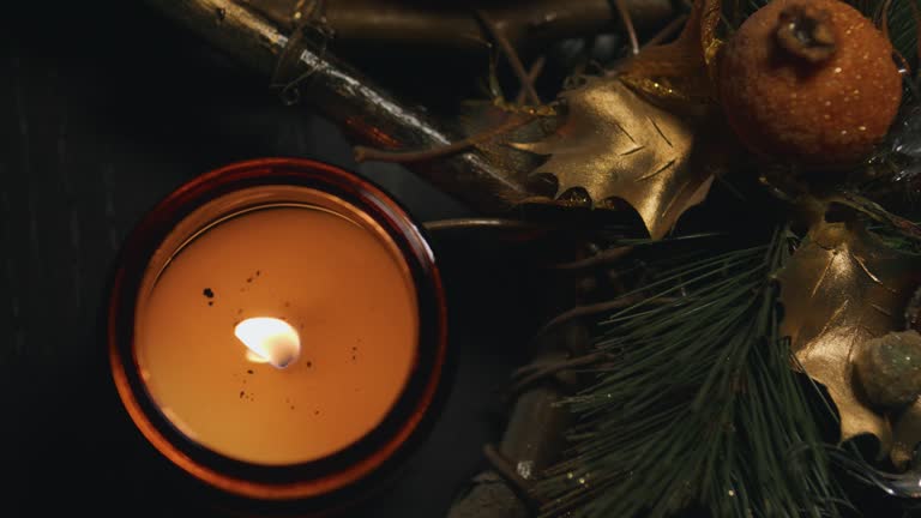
camera-to-glittery gold leaf at (626,154) distance:
277 mm
distance camera to the amber glass candle jar:
284 mm
breadth of the amber glass candle jar:
76 mm
